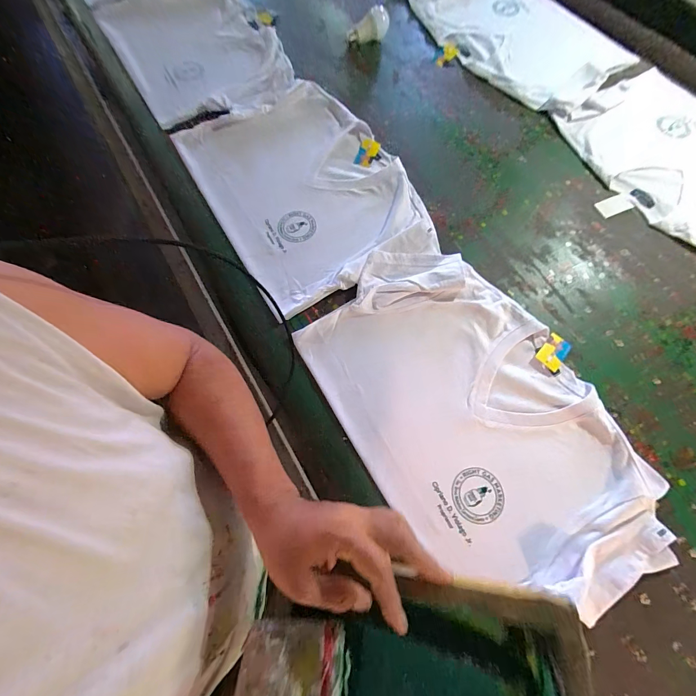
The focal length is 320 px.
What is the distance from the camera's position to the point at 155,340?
0.345 meters

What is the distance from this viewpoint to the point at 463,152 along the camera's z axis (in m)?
0.695

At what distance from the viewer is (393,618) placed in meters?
0.259

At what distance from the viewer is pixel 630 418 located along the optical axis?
50.3cm

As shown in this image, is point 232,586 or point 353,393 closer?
point 232,586

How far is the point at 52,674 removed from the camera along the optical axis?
0.619ft

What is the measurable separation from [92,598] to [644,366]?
29.40 inches

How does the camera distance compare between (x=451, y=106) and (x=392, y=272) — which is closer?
(x=392, y=272)

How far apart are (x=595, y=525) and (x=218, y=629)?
48.7 cm

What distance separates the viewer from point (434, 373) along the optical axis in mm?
523

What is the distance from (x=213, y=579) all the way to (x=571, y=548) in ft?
1.488

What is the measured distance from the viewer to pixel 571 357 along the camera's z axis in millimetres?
534

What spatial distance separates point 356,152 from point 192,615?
782 mm

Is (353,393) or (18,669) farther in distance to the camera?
(353,393)

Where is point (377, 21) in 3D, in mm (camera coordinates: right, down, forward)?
(68, -765, 755)

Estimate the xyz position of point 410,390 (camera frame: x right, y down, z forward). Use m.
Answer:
(0.101, 0.069, 0.520)

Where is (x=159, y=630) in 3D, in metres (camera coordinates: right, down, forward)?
(-0.151, 0.226, 0.257)

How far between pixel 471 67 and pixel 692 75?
24.98 inches

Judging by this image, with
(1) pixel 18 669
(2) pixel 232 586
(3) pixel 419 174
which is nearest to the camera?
(1) pixel 18 669

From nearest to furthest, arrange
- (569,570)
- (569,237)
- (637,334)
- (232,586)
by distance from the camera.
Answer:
(232,586) → (569,570) → (637,334) → (569,237)

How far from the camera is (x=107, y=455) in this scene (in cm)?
24.5

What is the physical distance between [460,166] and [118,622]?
0.828m

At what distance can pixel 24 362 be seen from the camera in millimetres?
210
